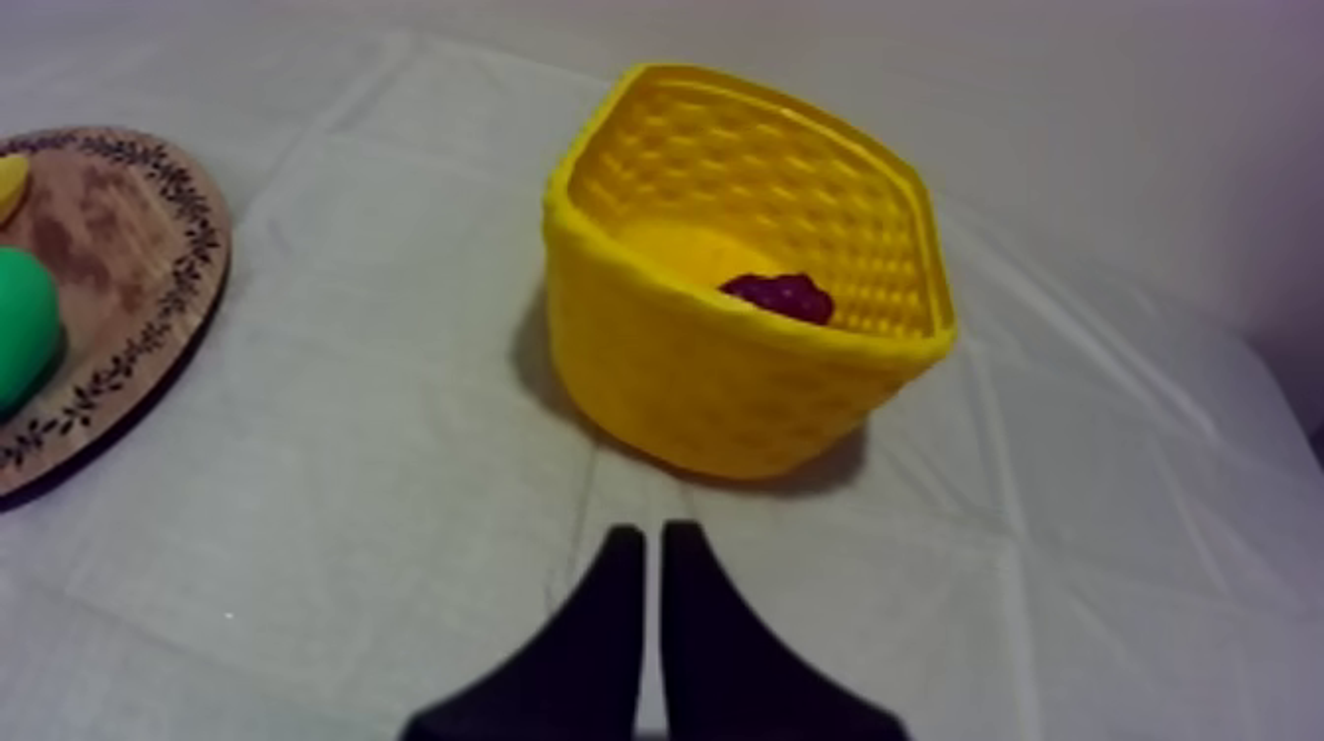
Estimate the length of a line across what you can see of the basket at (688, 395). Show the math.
Actual span ≈ 16.1 cm
Edges: (546, 189), (920, 375)
Span in the image = sqrt((920 - 546)^2 + (375 - 189)^2) = 418 px
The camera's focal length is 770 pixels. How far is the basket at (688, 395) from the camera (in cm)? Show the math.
Depth = focal length * actual span / span in the image = 770 * 16.1 / 418 = 29.7 cm
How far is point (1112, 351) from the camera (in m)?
0.557
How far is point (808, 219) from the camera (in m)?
0.460
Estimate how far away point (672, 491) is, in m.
0.337
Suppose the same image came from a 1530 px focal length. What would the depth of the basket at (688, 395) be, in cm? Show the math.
Depth = focal length * actual span / span in the image = 1530 * 16.1 / 418 = 58.9 cm
